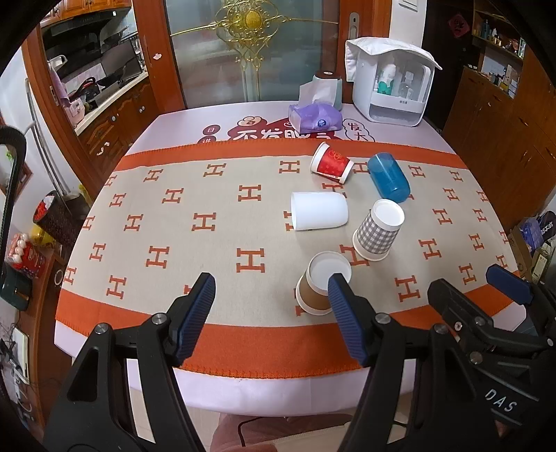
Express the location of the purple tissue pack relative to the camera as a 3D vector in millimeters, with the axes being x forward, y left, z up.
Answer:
(544, -118, 286)
